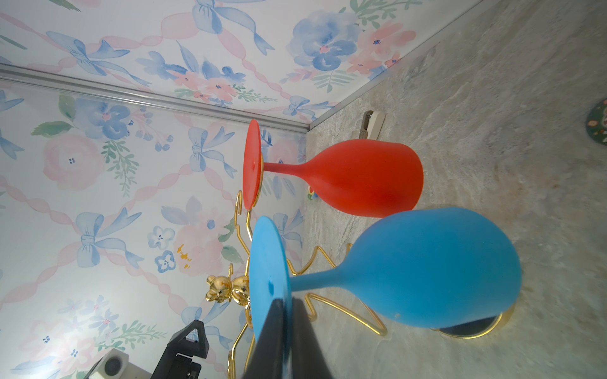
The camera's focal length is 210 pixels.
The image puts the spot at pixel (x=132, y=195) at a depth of 64.4cm.
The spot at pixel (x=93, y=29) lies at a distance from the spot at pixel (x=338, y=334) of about 84.5cm.
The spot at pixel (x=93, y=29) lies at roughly 42.6cm from the camera.
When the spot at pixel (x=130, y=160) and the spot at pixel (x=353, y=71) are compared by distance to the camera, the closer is the spot at pixel (x=353, y=71).
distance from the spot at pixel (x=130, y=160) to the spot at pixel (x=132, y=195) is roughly 10.1cm
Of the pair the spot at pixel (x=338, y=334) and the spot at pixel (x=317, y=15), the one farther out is the spot at pixel (x=338, y=334).
